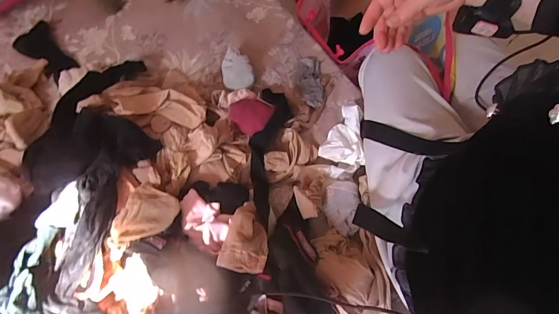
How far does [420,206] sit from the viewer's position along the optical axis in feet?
1.467

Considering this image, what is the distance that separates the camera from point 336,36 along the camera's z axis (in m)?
1.172

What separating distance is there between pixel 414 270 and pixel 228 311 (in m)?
0.243

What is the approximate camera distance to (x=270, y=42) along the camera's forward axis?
0.717 m

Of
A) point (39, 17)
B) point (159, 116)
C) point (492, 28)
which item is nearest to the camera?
point (492, 28)

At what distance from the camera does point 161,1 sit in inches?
27.65

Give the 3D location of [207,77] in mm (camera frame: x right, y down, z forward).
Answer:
(-138, -153, 670)

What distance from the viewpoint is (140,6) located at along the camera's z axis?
2.335 feet

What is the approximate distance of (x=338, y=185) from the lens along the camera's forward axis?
1.857 ft

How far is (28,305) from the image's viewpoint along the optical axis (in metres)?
0.448

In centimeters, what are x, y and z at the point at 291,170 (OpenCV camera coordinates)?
(2.1, 2.2, 58.8)

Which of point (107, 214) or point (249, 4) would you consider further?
point (249, 4)

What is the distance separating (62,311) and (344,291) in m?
0.374

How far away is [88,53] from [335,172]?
0.533 metres

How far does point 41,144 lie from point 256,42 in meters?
0.416

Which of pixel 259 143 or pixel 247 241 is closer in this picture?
pixel 247 241

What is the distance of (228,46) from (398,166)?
40.5cm

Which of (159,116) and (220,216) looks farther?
(159,116)

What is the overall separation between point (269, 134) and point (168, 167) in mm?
182

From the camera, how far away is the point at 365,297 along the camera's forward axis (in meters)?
0.486

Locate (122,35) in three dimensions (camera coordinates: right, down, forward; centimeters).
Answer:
(-31.0, -23.9, 69.4)

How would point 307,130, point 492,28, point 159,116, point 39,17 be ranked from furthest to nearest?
point 39,17
point 307,130
point 159,116
point 492,28

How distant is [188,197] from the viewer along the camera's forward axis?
515mm
